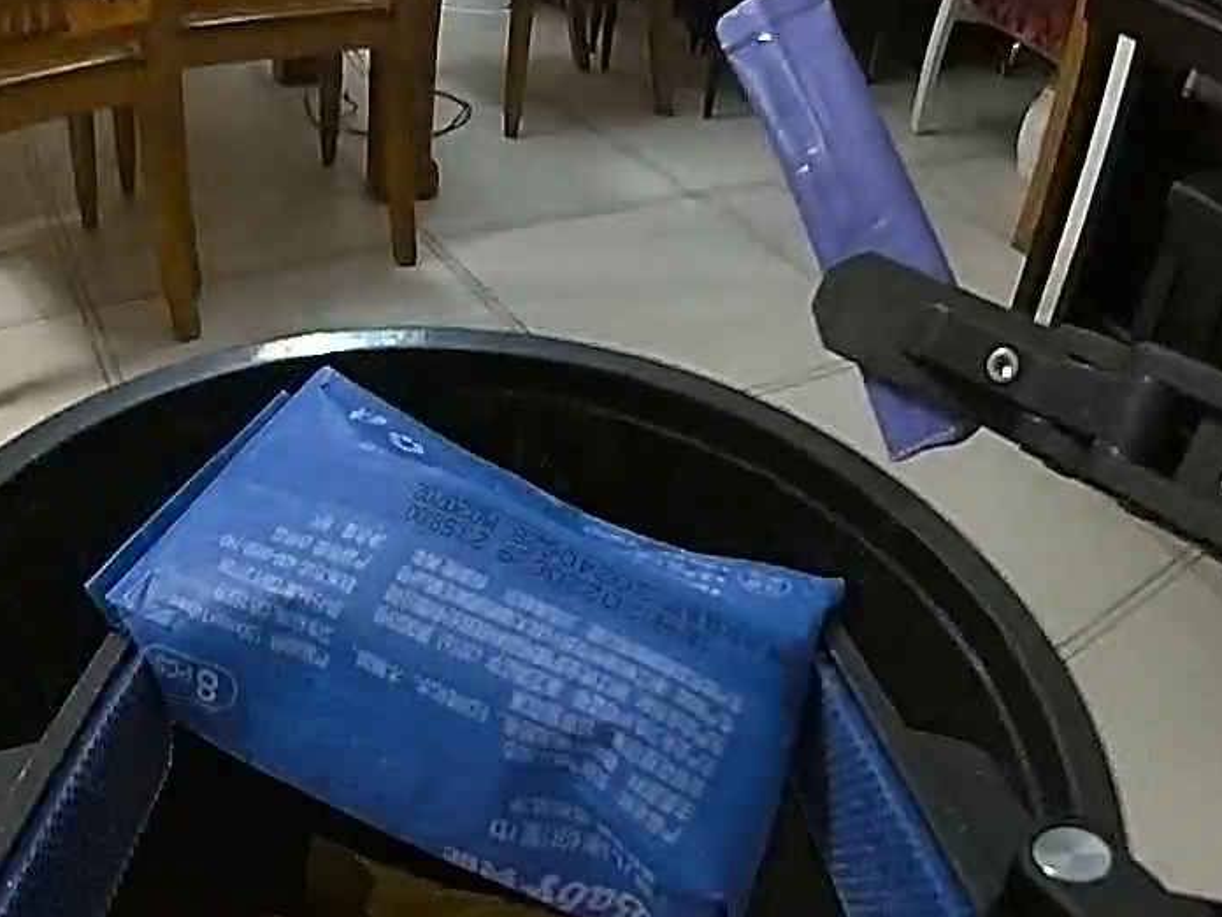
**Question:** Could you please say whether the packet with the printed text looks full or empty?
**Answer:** The packet looks full.

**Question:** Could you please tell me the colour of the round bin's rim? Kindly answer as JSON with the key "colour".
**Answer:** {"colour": "black"}

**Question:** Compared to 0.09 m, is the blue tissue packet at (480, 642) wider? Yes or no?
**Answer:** no

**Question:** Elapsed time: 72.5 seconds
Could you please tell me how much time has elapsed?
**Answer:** 72.5 seconds

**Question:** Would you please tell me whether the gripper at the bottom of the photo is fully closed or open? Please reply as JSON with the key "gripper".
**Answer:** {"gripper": "open"}

